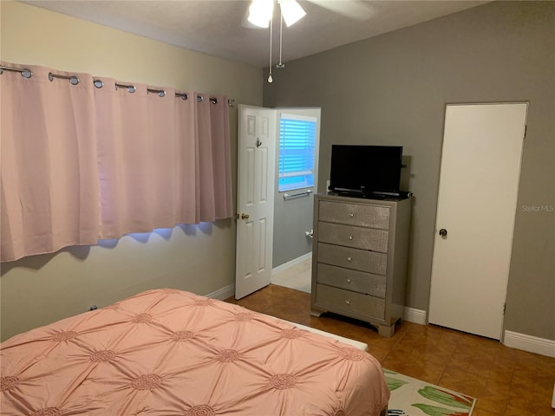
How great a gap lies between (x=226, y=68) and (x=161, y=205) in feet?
5.14

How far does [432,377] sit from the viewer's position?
2.92 meters

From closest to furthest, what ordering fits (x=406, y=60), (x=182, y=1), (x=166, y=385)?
(x=166, y=385), (x=182, y=1), (x=406, y=60)

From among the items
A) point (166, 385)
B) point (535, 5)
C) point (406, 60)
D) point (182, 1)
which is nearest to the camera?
point (166, 385)

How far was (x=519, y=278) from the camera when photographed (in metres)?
3.30

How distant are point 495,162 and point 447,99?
68 centimetres

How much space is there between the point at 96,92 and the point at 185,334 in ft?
5.82

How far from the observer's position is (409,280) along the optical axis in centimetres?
380

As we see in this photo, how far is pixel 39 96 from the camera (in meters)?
2.42

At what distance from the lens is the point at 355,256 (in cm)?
358

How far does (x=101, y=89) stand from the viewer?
2.75 meters

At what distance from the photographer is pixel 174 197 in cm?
337

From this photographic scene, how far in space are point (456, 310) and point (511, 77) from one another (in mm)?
2050

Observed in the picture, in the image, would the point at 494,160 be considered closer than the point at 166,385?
No

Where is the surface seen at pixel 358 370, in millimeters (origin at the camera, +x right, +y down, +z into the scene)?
(369, 739, 1810)

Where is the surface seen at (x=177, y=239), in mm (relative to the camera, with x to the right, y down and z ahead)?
(-910, 288, 3617)

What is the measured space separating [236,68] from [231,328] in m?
2.81

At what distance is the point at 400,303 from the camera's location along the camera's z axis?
372 cm

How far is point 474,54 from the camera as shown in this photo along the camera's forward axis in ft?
10.9

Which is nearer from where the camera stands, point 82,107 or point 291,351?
point 291,351

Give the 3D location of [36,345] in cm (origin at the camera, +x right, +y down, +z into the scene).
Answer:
(-115, 65, 189)

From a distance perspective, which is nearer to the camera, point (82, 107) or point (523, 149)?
point (82, 107)

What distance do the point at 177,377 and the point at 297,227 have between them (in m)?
3.83
